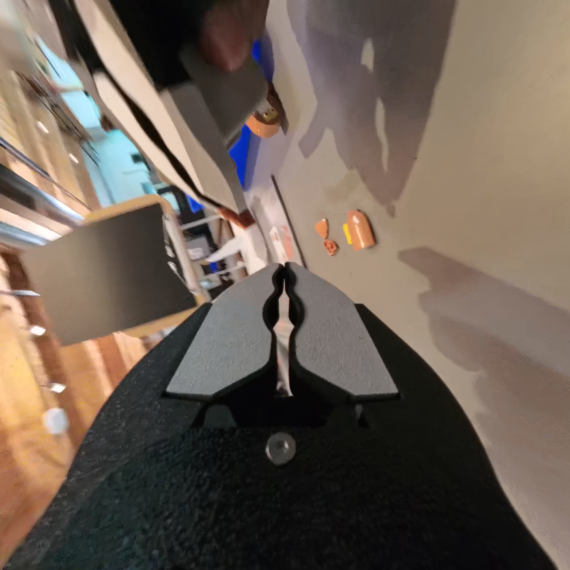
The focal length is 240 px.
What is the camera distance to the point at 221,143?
10.6cm

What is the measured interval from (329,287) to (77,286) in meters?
0.772

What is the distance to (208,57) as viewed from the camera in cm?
10.0

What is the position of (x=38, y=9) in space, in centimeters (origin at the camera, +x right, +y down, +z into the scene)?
(-10.4, -11.6, 10.1)

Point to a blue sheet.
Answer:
(243, 145)

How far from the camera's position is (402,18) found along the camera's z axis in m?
0.109

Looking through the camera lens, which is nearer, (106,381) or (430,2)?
(430,2)

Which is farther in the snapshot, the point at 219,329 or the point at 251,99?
the point at 251,99

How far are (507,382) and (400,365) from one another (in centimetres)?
9.5

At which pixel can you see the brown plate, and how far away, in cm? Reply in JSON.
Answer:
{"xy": [237, 218], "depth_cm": 13.2}

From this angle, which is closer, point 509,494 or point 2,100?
point 509,494

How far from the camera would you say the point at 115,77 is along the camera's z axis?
102 millimetres

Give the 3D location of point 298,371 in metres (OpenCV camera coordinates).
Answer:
(0.004, 0.025, 0.069)

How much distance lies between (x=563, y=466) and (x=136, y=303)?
731 mm

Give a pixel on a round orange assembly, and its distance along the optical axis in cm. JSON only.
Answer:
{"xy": [265, 123], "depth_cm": 22.5}

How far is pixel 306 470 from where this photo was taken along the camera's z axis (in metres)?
0.046

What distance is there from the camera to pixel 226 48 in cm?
9.7

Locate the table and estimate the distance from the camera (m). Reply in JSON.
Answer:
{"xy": [478, 154], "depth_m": 0.101}

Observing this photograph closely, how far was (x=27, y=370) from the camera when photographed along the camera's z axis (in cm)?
270.0

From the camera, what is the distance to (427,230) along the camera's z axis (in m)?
0.134

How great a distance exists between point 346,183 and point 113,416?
18.8cm
